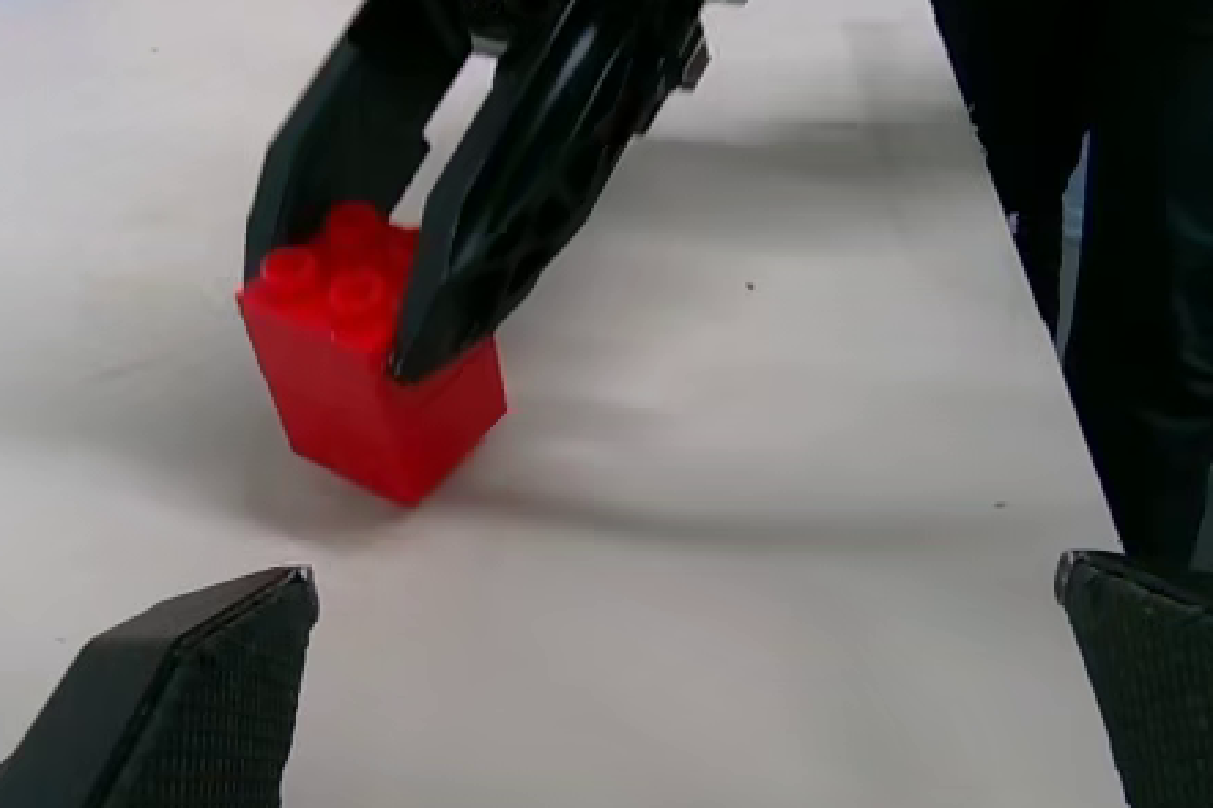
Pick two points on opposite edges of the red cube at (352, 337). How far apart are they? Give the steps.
Physical size: about 4.8 cm
Endpoints: (290, 247), (447, 474)
Apparent size = sqrt((447 - 290)^2 + (474 - 247)^2) = 276 px
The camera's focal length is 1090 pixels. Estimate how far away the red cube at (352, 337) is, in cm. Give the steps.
Distance from the camera = focal length * physical size / apparent size = 1090 * 4.8 / 276 = 19.0 cm
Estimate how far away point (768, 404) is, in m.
0.220
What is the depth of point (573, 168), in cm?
17.8
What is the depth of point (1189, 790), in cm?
8.0
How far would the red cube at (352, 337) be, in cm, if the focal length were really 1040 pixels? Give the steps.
Distance from the camera = focal length * physical size / apparent size = 1040 * 4.8 / 276 = 18.1 cm
